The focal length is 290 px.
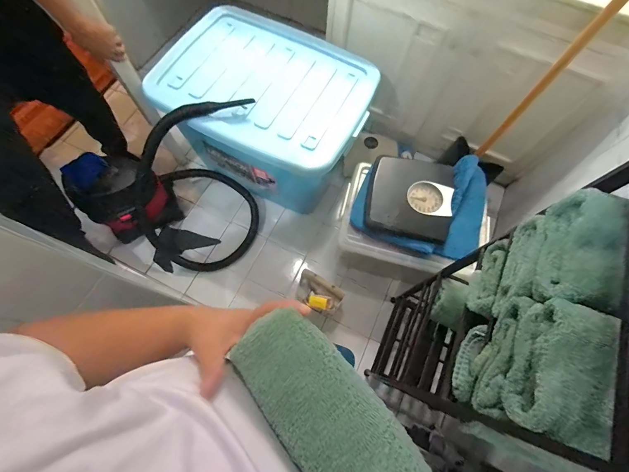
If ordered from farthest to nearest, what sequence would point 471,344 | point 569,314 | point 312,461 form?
point 471,344, point 569,314, point 312,461

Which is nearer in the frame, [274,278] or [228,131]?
[228,131]

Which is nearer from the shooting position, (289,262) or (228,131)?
(228,131)

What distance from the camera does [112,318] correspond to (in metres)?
0.30

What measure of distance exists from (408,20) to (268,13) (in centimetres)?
92.5

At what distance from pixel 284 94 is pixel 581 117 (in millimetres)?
1069

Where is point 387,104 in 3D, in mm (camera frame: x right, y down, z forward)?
(338, -613, 1348)

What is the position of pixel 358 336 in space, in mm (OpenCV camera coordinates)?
(191, 440, 1269)

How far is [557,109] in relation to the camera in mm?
1085

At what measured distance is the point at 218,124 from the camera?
1.01 meters

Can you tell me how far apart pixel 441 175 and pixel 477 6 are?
529mm

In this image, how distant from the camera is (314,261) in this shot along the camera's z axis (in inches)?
54.93

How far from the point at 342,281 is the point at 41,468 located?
1.26m

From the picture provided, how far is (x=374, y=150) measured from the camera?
151.5cm

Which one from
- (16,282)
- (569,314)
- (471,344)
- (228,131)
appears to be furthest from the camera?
(228,131)

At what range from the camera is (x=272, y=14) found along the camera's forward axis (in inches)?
61.59

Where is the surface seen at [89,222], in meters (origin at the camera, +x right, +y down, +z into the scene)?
(-0.932, -0.056, 1.200)

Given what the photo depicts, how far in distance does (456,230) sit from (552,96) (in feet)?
2.07

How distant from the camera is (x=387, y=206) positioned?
1.05m

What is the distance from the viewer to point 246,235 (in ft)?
4.42

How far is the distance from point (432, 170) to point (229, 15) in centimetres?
99.5

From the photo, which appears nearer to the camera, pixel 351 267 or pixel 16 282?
pixel 16 282

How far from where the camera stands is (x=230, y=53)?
1.09 meters
